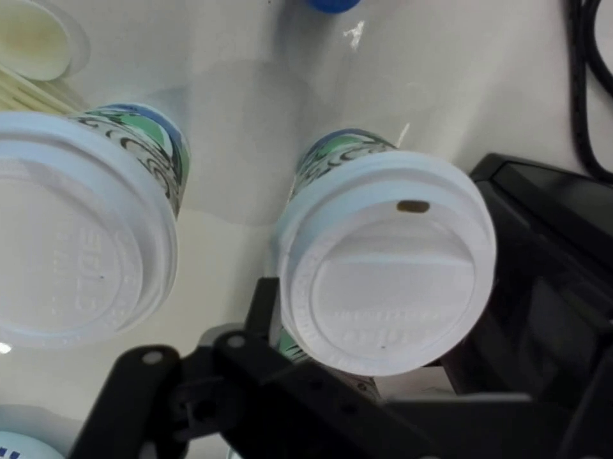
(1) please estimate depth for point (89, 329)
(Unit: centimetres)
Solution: Point (89, 329) sits about 17 cm away.
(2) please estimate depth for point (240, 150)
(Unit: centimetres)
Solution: The camera is 28 cm from point (240, 150).
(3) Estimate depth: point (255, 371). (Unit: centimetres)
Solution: Point (255, 371) sits about 10 cm away.
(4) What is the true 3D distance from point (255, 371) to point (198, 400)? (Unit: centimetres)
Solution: About 2 cm.
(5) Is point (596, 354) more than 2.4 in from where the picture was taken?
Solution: yes
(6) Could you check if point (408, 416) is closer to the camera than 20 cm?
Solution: yes
